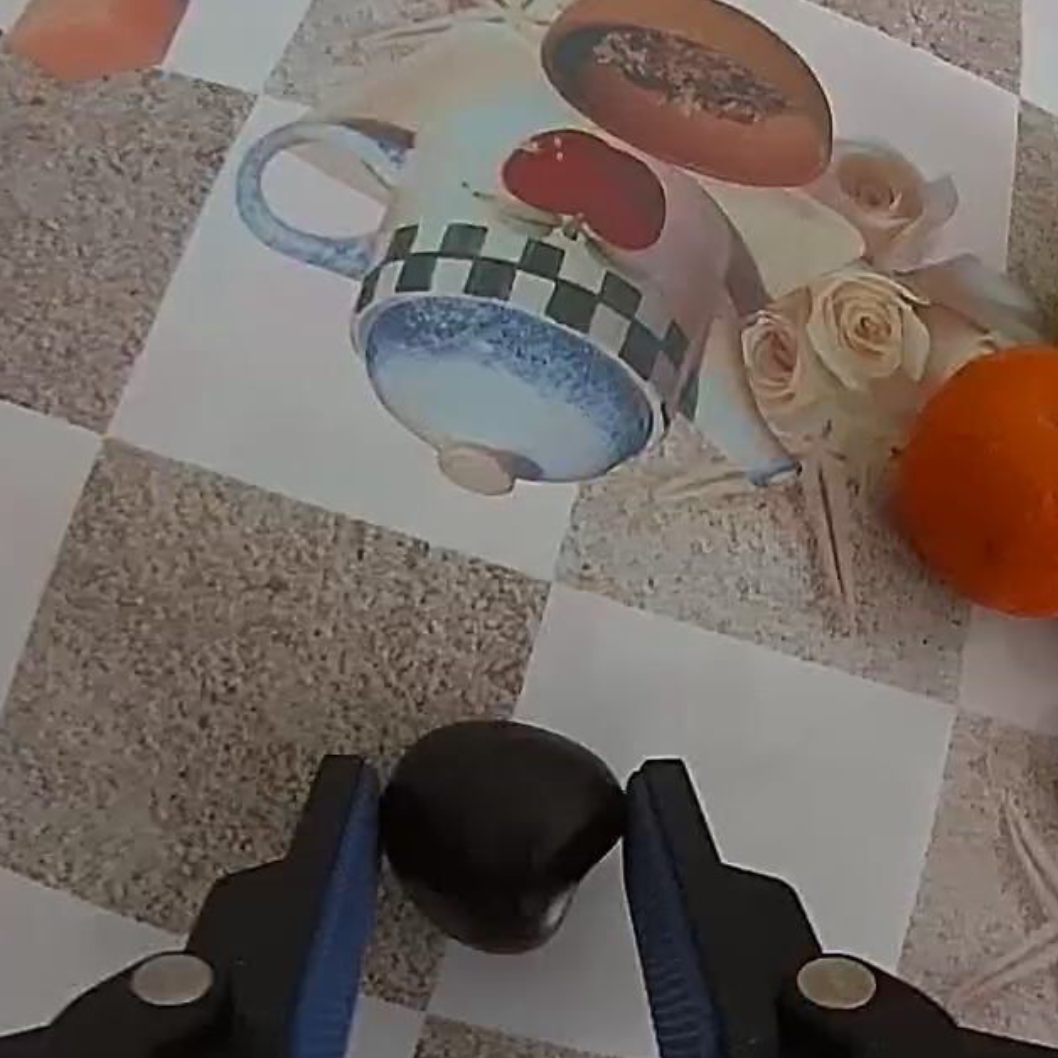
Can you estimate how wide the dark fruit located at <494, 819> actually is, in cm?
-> 2.5 cm
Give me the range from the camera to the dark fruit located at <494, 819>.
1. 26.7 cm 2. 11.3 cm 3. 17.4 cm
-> 2.
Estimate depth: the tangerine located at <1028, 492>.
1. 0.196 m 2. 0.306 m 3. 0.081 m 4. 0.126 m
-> 4.
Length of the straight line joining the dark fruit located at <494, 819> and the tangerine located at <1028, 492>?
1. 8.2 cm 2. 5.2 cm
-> 1.
